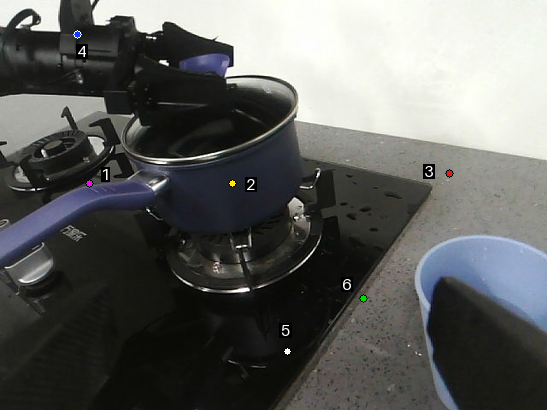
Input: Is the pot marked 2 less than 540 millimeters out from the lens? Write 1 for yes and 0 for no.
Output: 1
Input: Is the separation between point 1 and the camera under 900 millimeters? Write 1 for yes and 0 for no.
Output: 1
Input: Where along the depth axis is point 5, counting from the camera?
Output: 341 millimeters
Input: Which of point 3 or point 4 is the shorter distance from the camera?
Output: Point 4
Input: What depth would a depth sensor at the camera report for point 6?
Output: 376 millimeters
